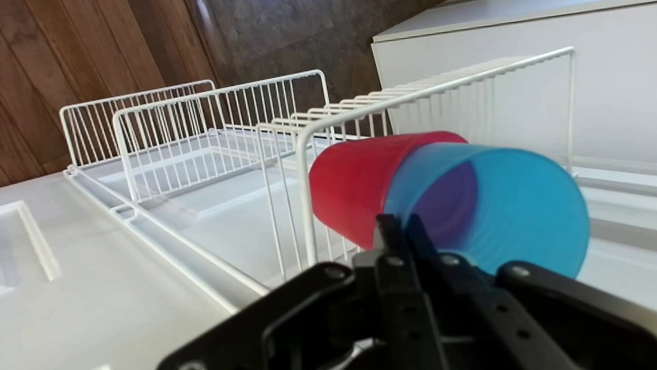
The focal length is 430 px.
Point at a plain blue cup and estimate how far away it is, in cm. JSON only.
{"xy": [495, 200], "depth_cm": 19.9}
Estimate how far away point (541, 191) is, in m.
0.184
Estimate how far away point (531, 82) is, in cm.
98.6
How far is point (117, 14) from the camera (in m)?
0.888
